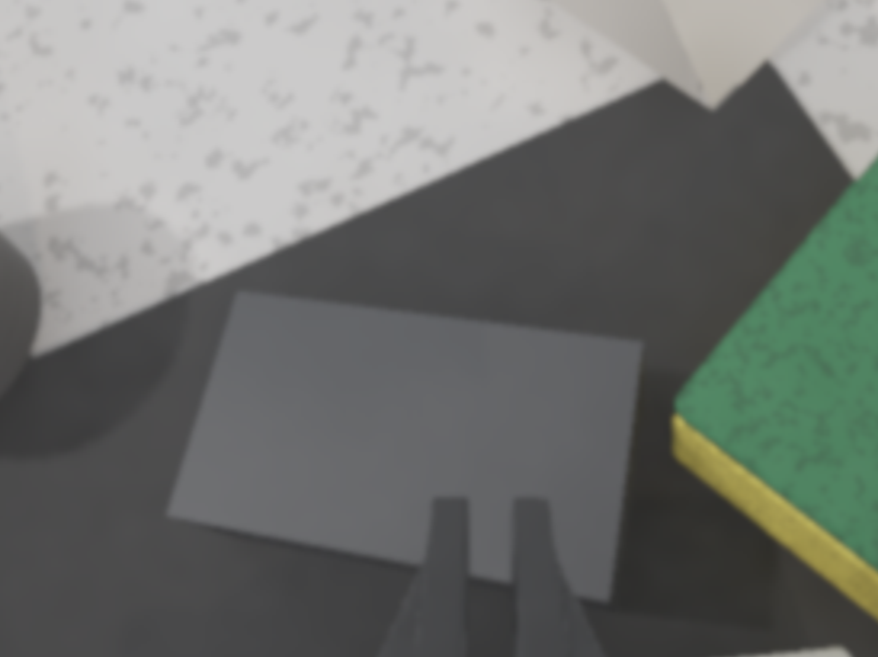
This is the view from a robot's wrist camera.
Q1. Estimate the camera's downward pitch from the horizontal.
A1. approximately 66 degrees

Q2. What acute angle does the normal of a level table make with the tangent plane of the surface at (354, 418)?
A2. approximately 90 degrees

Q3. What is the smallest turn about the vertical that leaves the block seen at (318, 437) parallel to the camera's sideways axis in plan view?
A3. approximately 12 degrees

